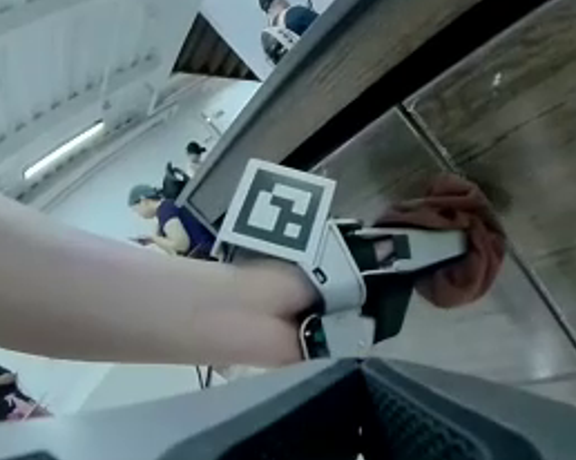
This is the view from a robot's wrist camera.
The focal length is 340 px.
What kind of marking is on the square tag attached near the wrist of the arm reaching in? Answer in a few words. Black and white fiducial pattern
Estimate the camera's range to the spot at pixel x=565, y=126. No need to be exact. 0.2 m.
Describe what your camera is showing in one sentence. A person's arm reaches in with a gripper device holding a reddish cloth against a shiny surface, while other people are visible in the background of a white room.
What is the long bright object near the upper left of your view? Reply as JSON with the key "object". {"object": "ceiling light"}
